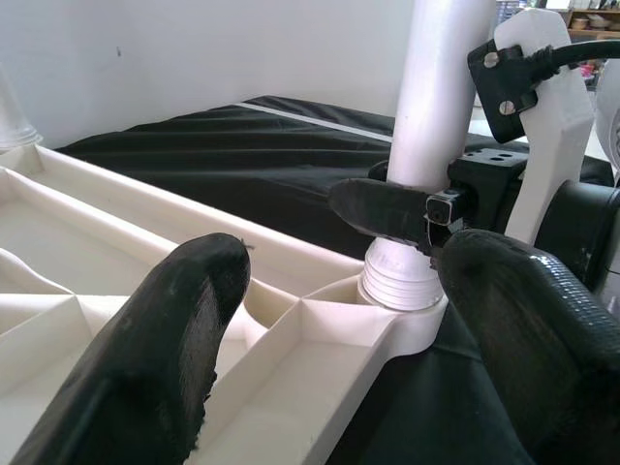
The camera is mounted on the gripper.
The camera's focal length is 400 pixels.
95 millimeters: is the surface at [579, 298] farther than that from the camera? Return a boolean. False
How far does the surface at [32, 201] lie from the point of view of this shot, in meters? 0.347 meters
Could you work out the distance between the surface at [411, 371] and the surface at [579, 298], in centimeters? 17.8 centimeters
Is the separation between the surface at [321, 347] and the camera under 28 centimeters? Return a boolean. True
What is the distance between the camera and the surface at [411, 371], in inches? 8.9 inches
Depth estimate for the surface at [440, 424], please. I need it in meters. 0.199 meters
